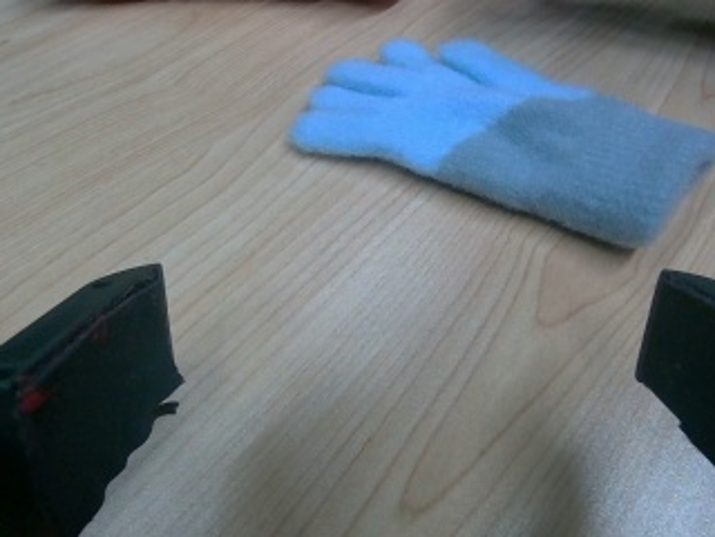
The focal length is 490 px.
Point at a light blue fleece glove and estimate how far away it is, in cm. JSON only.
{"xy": [535, 144], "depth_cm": 15.1}
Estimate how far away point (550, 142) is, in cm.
15.1
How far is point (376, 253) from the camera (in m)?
0.145
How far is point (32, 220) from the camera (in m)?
0.162
